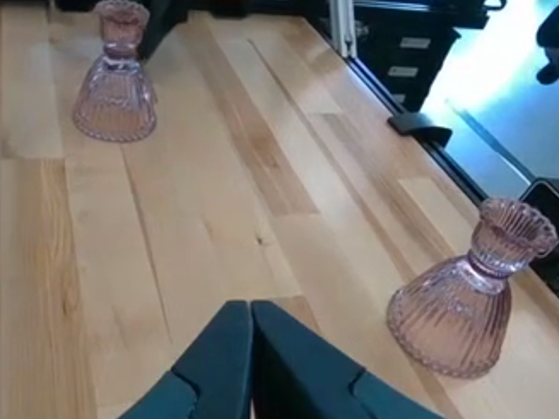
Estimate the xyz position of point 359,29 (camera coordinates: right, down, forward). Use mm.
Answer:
(109, -252, 814)

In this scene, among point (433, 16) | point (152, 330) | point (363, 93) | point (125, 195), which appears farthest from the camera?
point (433, 16)

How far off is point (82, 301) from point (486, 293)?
236 millimetres

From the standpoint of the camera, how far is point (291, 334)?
0.292ft

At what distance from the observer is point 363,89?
639 mm

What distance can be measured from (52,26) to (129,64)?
20.2 cm

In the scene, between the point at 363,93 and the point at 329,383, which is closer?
the point at 329,383

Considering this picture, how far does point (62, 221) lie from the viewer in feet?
1.19

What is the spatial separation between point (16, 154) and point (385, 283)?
0.29 meters

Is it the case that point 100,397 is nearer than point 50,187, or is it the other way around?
point 100,397

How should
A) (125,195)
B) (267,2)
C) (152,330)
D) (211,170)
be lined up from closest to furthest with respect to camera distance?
1. (152,330)
2. (125,195)
3. (211,170)
4. (267,2)

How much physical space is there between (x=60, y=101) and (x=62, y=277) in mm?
213

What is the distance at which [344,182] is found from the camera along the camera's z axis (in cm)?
48.5

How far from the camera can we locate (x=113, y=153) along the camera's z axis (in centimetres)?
43.8

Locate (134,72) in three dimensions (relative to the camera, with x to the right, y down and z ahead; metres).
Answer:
(-0.121, -0.113, 0.451)

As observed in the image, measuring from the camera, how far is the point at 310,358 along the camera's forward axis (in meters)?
0.08

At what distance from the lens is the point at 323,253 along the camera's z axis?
40.7 centimetres

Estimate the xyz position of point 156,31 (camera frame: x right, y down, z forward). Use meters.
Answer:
(-0.109, -0.157, 0.484)

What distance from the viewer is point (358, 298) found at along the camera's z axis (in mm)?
381

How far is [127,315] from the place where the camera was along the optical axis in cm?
31.8

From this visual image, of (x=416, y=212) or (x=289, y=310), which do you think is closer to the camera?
(x=289, y=310)

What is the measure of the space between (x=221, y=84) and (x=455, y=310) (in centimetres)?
33.6

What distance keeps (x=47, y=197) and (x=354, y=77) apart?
1.316 feet
